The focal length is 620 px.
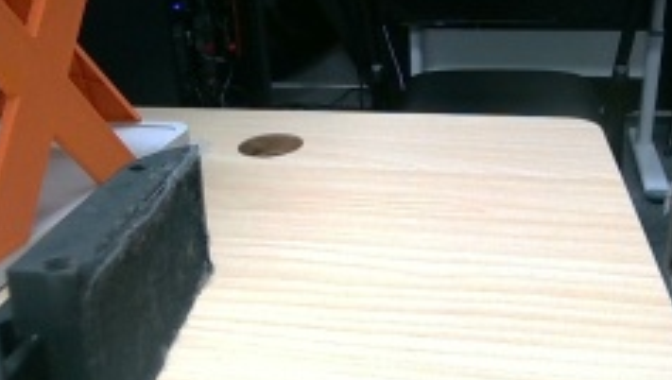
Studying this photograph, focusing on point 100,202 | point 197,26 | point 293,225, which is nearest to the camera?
point 100,202

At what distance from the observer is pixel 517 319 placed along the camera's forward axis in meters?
0.265

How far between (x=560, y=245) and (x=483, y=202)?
0.201 ft

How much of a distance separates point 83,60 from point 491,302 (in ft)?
1.233

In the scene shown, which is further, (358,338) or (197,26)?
(197,26)

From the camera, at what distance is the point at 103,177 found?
39.0 centimetres

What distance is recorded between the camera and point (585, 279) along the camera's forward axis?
288 millimetres

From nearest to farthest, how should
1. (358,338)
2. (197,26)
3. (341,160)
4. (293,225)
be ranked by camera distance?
(358,338)
(293,225)
(341,160)
(197,26)

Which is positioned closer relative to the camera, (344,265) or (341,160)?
(344,265)

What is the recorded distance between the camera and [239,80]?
7.682ft

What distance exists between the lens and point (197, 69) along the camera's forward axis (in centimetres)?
223.0

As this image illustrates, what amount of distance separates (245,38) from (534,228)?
2.101m

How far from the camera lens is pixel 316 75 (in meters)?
2.534

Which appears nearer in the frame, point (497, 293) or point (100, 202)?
point (100, 202)

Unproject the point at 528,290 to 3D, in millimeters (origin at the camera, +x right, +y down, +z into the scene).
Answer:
(90, 46, 284)

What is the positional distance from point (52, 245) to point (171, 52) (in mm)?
1978

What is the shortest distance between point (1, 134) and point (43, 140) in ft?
0.077

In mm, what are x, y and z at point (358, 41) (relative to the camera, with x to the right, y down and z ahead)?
(92, -585, 2385)

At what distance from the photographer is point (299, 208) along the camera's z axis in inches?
14.81

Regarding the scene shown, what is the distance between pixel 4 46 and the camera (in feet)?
1.000

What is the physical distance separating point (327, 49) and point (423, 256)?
225.2cm

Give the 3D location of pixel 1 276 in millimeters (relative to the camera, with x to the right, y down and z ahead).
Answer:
(-162, 41, 316)

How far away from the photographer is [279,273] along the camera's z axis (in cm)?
31.3
